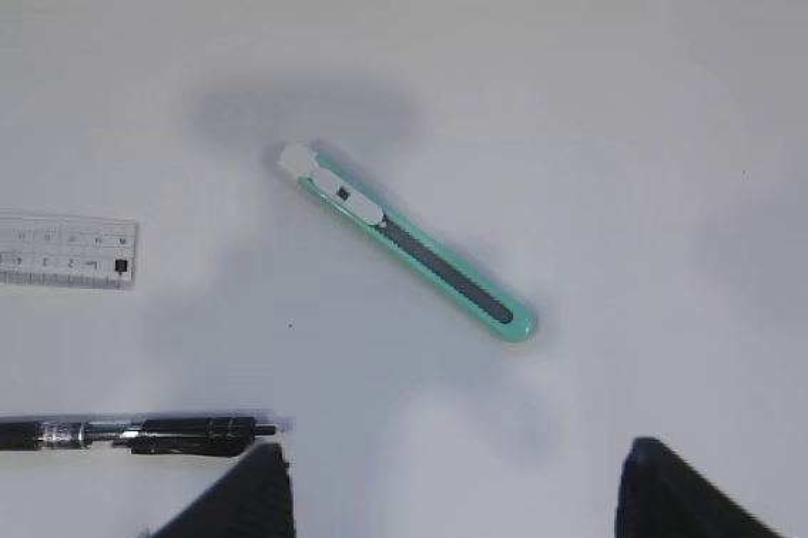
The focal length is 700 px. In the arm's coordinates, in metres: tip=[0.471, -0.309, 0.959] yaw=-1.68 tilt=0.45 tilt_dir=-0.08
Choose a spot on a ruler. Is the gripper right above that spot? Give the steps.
Ruler: pixel (49, 249)
Going straight down, the gripper lands at: (449, 385)
Error right in the picture ≈ -0.168 m
Error up in the picture ≈ 0.058 m
Picture right, in the arm's axes = (cos(yaw), sin(yaw)) = (cos(-1.68), sin(-1.68)) = (-0.109, -0.994)
Picture up, in the arm's axes = (-sin(yaw), cos(yaw)) = (0.994, -0.109)
Move = error right × picture right + error up × picture up = -0.168 × (-0.109, -0.994) + 0.058 × (0.994, -0.109) = (0.076, 0.161) m
Target = tip + move = (0.471, -0.309) + (0.076, 0.161) = (0.547, -0.148) m
Distance to move = √(0.076² + 0.161²) = 0.178 m
Lined up (within 0.02 m)? 0.178 ≥ 0.02, so no
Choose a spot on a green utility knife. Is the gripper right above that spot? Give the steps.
Green utility knife: pixel (315, 171)
Going straight down, the gripper lands at: (449, 385)
Error right in the picture ≈ -0.055 m
Error up in the picture ≈ 0.090 m
Picture right, in the arm's axes = (cos(yaw), sin(yaw)) = (cos(-1.68), sin(-1.68)) = (-0.109, -0.994)
Picture up, in the arm's axes = (-sin(yaw), cos(yaw)) = (0.994, -0.109)
Move = error right × picture right + error up × picture up = -0.055 × (-0.109, -0.994) + 0.090 × (0.994, -0.109) = (0.095, 0.045) m
Target = tip + move = (0.471, -0.309) + (0.095, 0.045) = (0.566, -0.264) m
Distance to move = √(0.095² + 0.045²) = 0.105 m
Lined up (within 0.02 m)? 0.105 ≥ 0.02, so no
